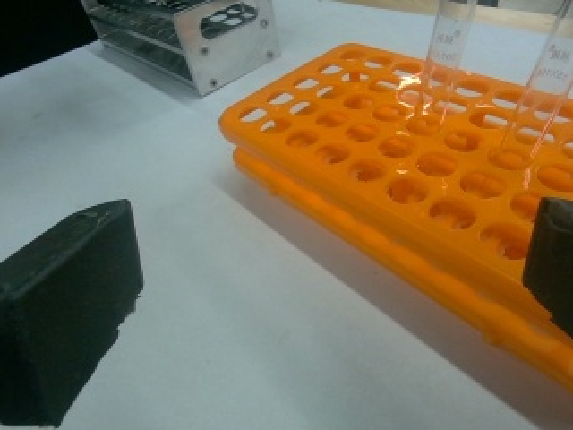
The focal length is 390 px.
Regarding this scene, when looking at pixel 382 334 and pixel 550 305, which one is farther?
pixel 382 334

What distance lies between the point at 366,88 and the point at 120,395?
206 millimetres

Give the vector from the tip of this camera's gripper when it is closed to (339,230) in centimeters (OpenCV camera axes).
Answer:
(1.3, 0.1, 8.4)

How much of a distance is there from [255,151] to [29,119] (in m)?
0.301

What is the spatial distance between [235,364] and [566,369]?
0.130 meters

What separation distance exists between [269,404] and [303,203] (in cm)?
9.8

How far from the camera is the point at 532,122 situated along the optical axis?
16.1 cm

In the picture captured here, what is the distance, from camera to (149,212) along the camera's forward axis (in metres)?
0.263

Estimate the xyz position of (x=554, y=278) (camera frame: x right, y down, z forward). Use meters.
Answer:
(0.054, 0.013, 0.076)

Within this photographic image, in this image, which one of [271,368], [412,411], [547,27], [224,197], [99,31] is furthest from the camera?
[99,31]

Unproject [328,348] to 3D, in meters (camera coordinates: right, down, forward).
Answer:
(0.019, 0.060, 0.174)

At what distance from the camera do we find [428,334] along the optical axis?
17.0 cm

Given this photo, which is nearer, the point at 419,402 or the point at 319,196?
the point at 419,402

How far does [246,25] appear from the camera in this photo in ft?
1.187

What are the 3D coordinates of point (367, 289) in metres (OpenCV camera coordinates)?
(0.041, 0.037, 0.192)

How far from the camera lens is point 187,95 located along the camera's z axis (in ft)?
1.230

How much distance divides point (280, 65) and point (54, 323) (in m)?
0.367

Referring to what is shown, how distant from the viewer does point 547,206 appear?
0.252 feet

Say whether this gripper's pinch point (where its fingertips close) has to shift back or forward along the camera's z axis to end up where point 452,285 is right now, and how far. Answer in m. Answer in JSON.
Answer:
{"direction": "forward", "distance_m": 0.042}

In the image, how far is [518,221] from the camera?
144 mm

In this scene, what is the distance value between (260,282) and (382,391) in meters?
0.081

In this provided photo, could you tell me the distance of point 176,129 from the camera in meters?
0.334

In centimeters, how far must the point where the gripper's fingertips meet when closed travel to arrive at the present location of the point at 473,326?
8.3

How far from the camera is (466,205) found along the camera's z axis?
0.506 feet

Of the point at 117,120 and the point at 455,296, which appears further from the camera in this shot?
the point at 117,120

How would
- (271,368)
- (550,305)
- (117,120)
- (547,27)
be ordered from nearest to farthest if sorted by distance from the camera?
(550,305) < (271,368) < (117,120) < (547,27)

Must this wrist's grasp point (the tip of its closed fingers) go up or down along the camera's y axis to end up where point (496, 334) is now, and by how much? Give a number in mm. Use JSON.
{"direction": "down", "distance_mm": 39}
